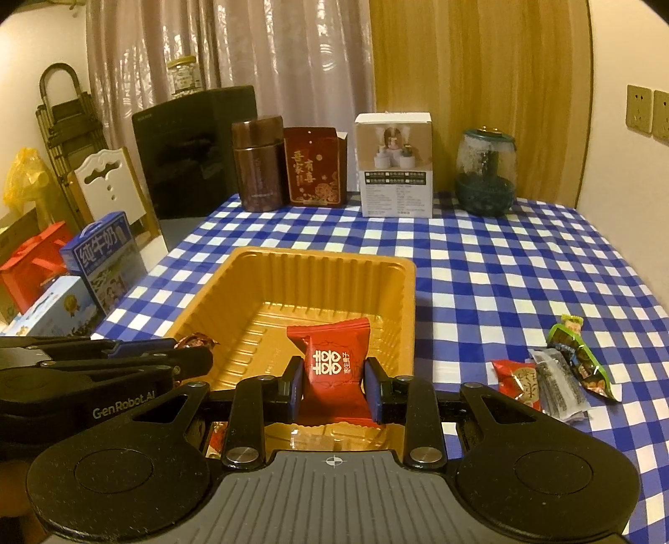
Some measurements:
[INFO] farthest of pixel column 384, row 236 and pixel column 282, row 352: Pixel column 384, row 236.
[INFO] nearer item, pixel column 495, row 49 vs pixel column 180, row 322: Pixel column 180, row 322.
[INFO] pixel column 223, row 219 ↔ pixel column 318, row 148 distance: 244 millimetres.
[INFO] farther of pixel column 223, row 219 and pixel column 328, row 136: Pixel column 223, row 219.
[INFO] estimated depth of pixel column 318, row 148: 551 millimetres.
